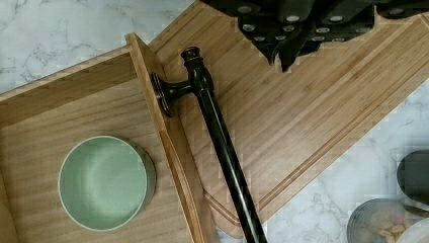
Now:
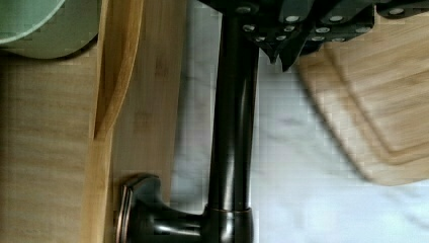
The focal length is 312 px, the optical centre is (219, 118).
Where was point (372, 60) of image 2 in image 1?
[217, 173]
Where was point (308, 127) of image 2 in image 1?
hidden
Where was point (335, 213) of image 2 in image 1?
out of view
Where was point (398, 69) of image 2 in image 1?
hidden
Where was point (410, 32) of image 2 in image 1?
hidden
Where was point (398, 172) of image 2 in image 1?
hidden
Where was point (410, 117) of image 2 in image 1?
hidden
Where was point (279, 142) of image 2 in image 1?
hidden
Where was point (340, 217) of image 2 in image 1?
out of view
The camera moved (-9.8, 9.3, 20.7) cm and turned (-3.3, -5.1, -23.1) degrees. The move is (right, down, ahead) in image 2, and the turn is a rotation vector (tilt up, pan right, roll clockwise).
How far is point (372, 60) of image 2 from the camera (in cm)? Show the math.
Match in image 1: (217, 173)
Lens distortion: small
Corrected for the turn = (217, 173) rotated by (3.3, 5.1, 23.1) degrees = (226, 155)
Disparity in x = 226 - 372 = -146 px
Pixels from centre = 226 - 219 = 7 px
Depth = (focal length · move right - pixels from centre · move ahead) / disparity = (312 · (-9.8) - 7 · 20.7) / (-146) = (-3057.6 - 144.9) / (-146) = -3202.5 / (-146) = 21.9 cm
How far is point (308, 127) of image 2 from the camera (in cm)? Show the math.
Match in image 1: hidden, so can't triangulate
Depth ≈ 23.4 cm
